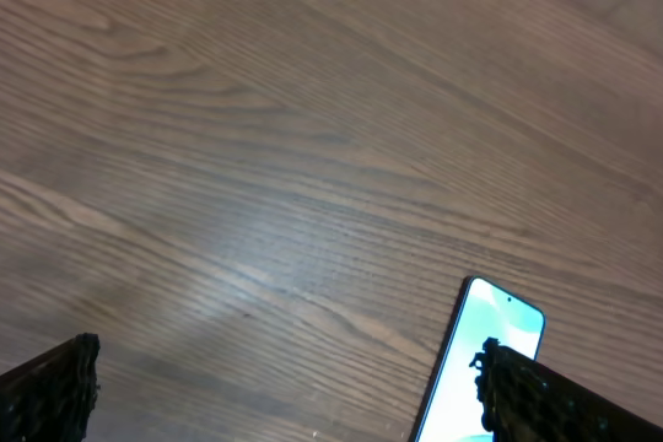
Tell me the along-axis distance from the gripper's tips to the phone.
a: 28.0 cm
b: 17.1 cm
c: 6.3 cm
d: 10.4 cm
b
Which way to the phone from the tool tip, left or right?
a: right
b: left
a
